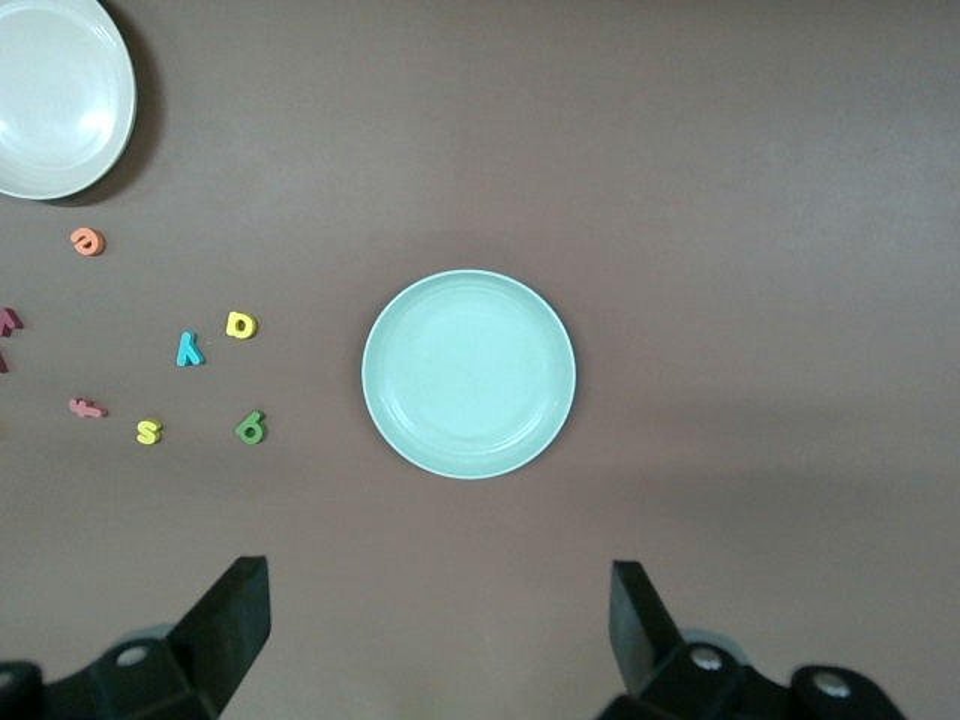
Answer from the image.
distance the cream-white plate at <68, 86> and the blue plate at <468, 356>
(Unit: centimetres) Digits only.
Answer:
44.8
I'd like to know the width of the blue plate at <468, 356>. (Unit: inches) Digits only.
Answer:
7.9
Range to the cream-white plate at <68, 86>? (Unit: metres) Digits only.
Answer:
0.533
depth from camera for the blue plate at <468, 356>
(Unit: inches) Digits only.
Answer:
22.0
